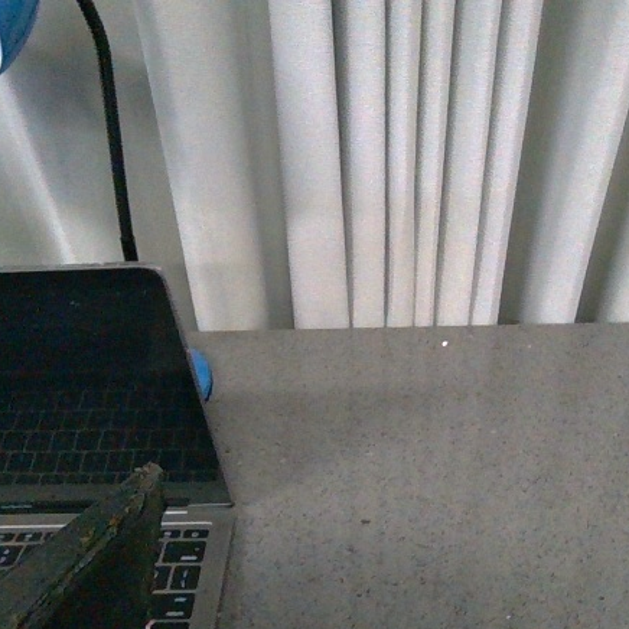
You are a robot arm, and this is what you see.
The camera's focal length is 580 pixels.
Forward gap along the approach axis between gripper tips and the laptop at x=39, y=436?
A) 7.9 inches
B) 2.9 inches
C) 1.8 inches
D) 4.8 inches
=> A) 7.9 inches
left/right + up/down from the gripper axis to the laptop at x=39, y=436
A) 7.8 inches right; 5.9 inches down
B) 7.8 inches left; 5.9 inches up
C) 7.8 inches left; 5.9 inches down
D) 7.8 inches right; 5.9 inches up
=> C) 7.8 inches left; 5.9 inches down
